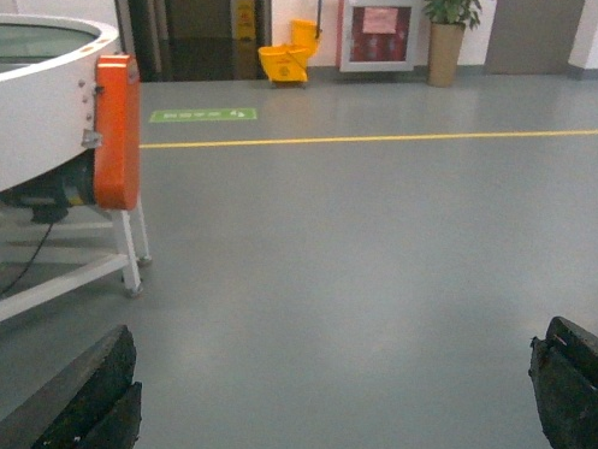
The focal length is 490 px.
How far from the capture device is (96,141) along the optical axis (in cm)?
131.1

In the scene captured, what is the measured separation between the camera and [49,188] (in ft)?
4.36

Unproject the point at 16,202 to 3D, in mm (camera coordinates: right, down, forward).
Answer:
(-794, -61, 1360)

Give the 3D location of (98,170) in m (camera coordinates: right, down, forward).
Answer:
(-0.544, -0.147, 1.316)

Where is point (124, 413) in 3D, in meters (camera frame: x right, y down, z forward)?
(-0.033, 0.036, 0.090)

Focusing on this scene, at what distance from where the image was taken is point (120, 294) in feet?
5.67

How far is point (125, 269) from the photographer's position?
1642 millimetres

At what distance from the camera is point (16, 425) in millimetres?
70

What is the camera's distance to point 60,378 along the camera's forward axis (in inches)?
3.23

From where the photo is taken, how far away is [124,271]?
165.0 centimetres

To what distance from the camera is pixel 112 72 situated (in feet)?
4.31

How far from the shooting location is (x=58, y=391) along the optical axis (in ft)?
0.25
